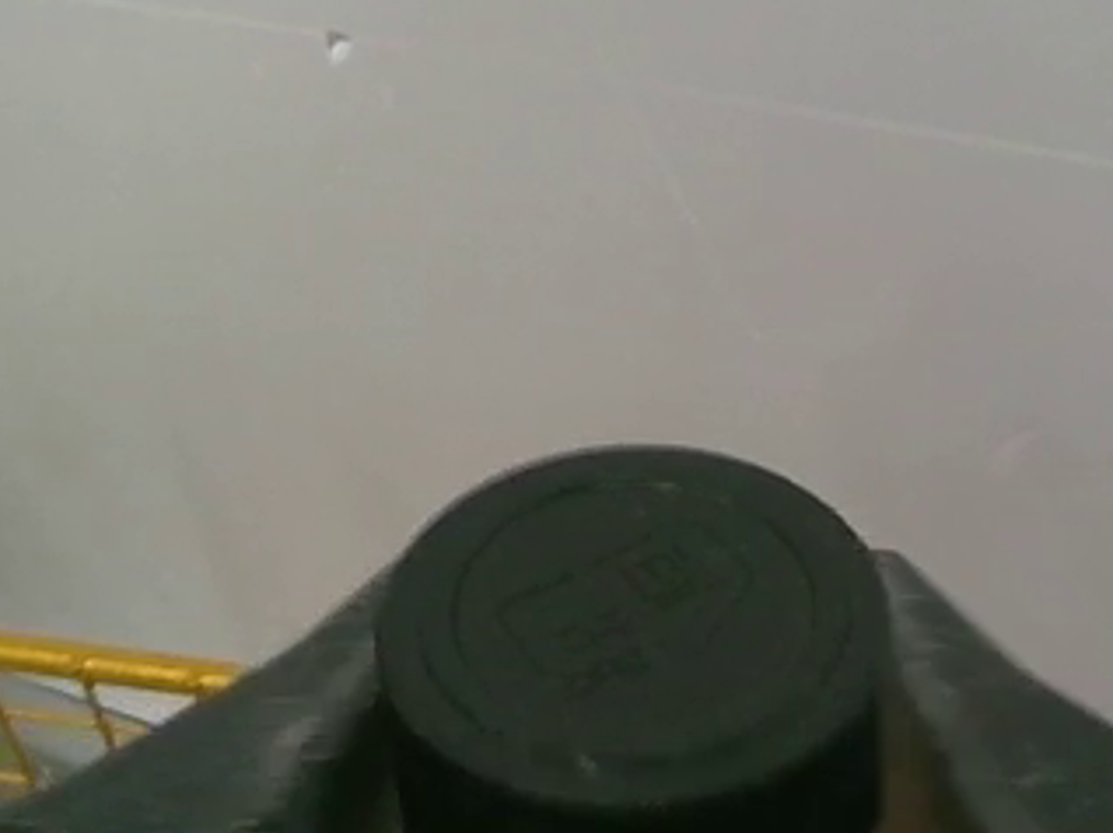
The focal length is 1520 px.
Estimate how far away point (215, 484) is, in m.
0.381
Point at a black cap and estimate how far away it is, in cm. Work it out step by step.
Position in the image: (631, 610)
Edge pixels: (395, 770), (876, 693)
Size in pixels = √((876 − 395)² + (770 − 693)²) = 487 px
Actual size ≈ 3.2 cm
Depth = focal length × actual size ÷ size in pixels = 1520 × 3.2 ÷ 487 = 10.0 cm
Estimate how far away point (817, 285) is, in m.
0.269
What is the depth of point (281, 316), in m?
0.332
